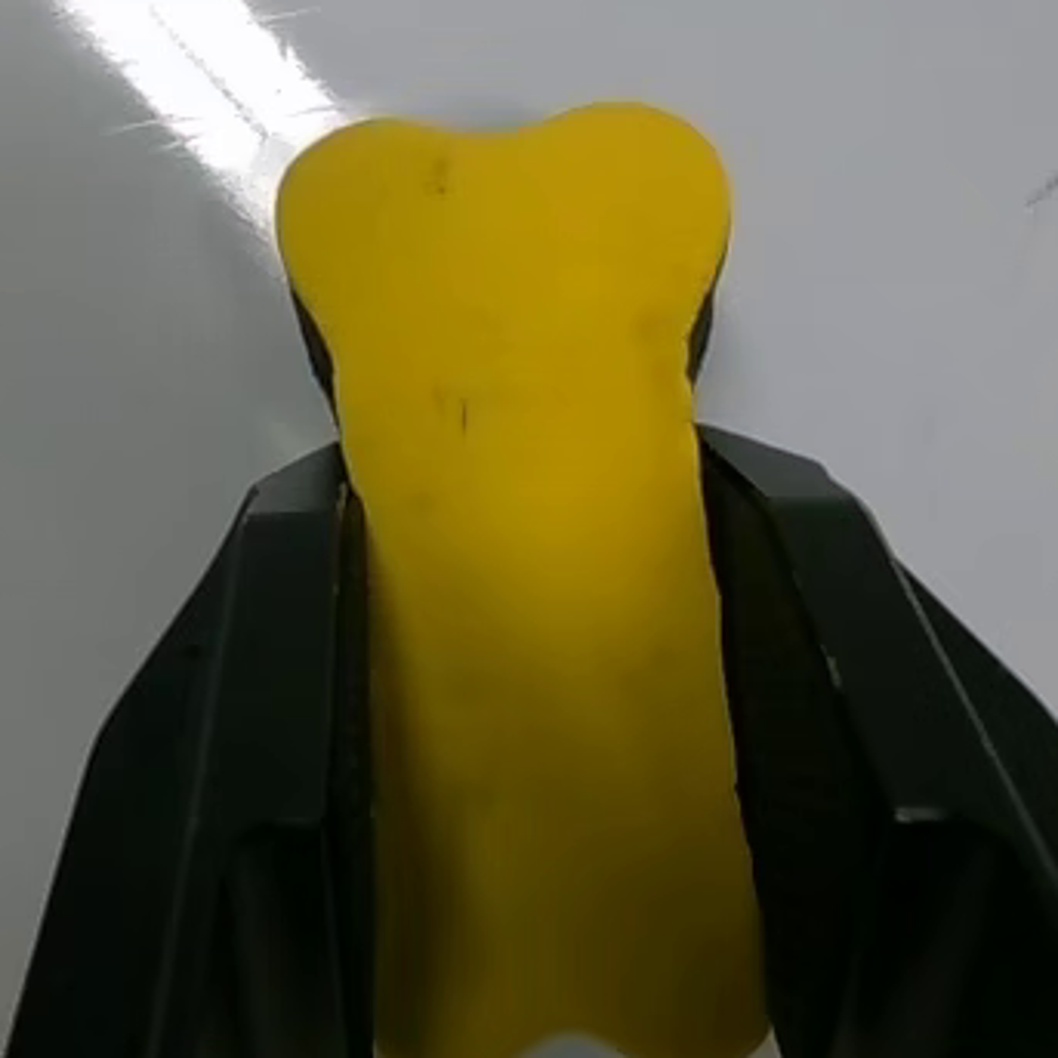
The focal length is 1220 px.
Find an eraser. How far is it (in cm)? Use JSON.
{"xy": [519, 562], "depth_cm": 8.3}
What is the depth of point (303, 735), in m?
0.065
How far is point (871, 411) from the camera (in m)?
0.114
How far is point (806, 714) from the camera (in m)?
0.070
